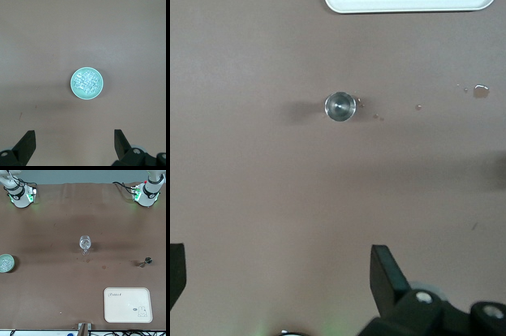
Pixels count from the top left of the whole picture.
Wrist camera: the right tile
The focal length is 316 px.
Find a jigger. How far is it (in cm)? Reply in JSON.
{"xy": [341, 106], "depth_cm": 59.5}
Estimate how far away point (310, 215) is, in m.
0.649
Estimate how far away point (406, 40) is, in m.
0.583
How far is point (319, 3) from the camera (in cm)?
57.7
